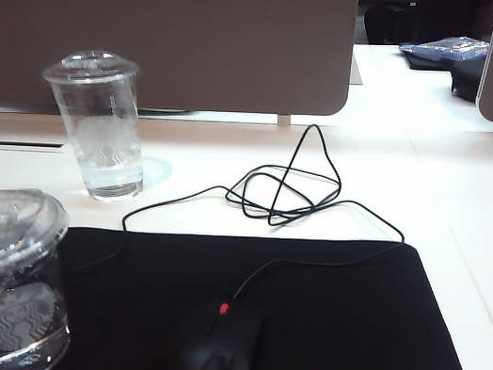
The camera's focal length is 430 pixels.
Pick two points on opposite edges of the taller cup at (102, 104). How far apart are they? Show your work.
True size ≈ 16.6 cm
Opposite edges: (82, 52), (137, 192)
Apparent size = sqrt((137 - 82)^2 + (192 - 52)^2) = 150 px
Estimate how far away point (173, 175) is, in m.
0.564
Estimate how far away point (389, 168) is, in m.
0.587
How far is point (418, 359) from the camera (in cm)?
30.5
